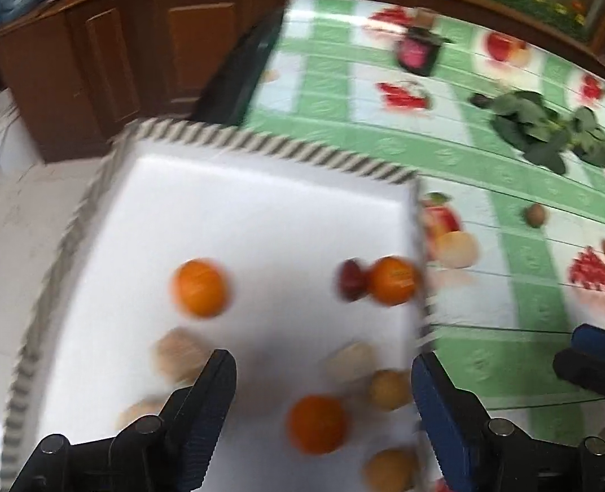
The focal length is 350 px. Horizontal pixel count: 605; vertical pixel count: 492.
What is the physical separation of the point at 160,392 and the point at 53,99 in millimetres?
1422

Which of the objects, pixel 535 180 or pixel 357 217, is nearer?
pixel 357 217

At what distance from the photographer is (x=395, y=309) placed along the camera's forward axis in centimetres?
22.1

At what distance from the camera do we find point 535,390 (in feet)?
0.645

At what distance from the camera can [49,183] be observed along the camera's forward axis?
1246 millimetres

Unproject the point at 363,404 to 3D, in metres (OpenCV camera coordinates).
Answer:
(0.035, 0.092, 0.185)

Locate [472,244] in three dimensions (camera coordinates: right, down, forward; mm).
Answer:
(140, -3, 263)

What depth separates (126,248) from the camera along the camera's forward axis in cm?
21.6

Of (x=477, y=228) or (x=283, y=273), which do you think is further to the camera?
(x=477, y=228)

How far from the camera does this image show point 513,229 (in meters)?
0.277

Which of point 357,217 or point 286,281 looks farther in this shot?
point 357,217

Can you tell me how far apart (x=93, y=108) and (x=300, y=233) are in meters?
1.330

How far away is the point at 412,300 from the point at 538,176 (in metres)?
0.254

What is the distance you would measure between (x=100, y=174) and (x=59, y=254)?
0.205 ft

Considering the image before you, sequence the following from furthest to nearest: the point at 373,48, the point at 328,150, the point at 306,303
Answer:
the point at 373,48
the point at 328,150
the point at 306,303

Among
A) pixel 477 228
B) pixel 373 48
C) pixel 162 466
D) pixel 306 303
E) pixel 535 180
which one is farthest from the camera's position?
pixel 373 48

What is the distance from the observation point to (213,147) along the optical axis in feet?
0.826

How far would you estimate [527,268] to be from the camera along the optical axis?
0.255 m

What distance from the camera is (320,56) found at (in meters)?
0.414

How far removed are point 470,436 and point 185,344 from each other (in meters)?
0.151

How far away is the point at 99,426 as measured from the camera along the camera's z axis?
154mm

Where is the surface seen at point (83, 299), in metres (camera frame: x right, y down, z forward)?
(-0.142, 0.031, 0.192)

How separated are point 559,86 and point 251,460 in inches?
27.11
